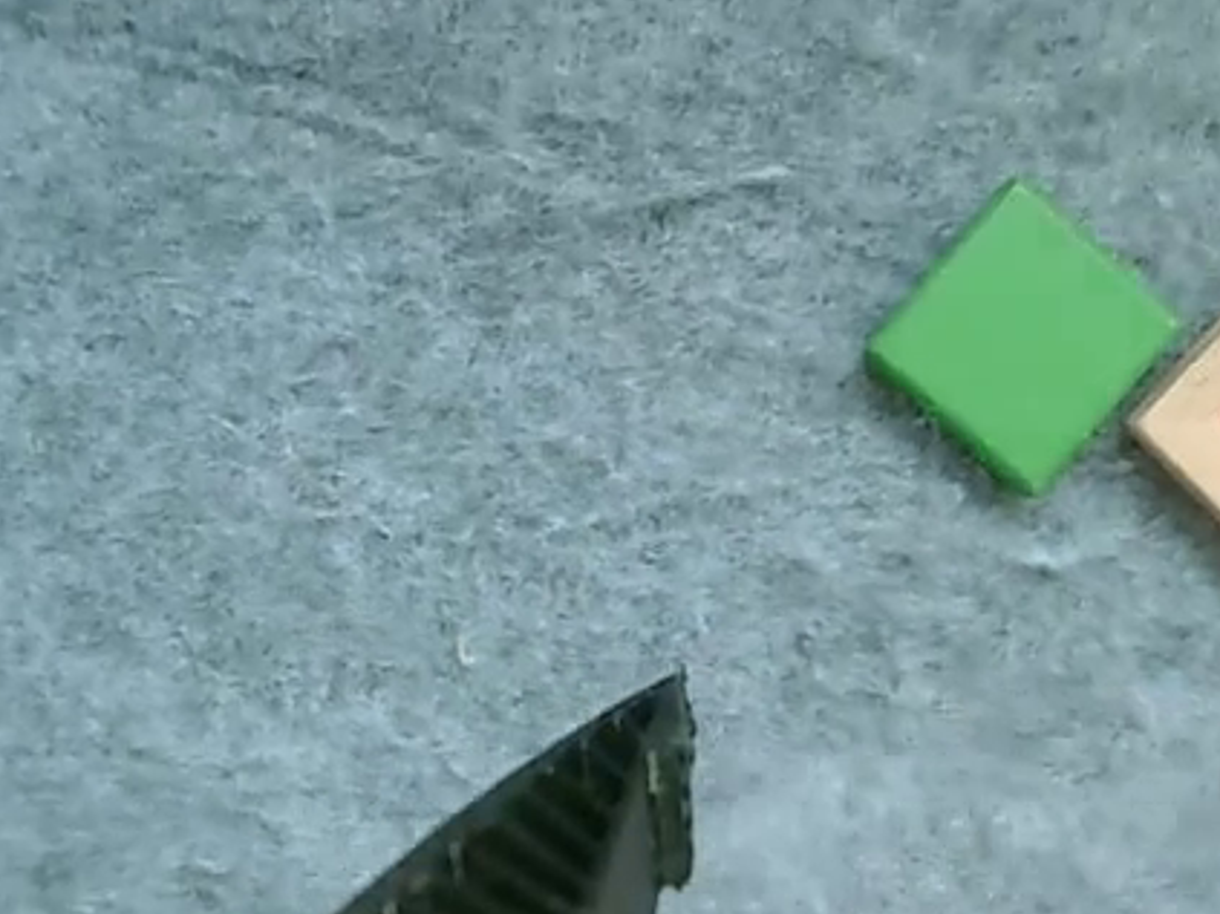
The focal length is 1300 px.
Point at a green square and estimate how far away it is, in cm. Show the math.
Pixel: (1022, 333)
Edges: (945, 432), (1100, 249)
Span in the image = sqrt((1100 - 945)**2 + (432 - 249)**2) = 240 px
Real span ~ 3.6 cm
Distance from the camera = focal length * real span / span in the image = 1300 * 3.6 / 240 = 19.5 cm
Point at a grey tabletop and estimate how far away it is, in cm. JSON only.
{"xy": [275, 266], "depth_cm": 20.9}
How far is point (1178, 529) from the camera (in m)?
0.210
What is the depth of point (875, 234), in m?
0.207
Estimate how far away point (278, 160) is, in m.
0.207
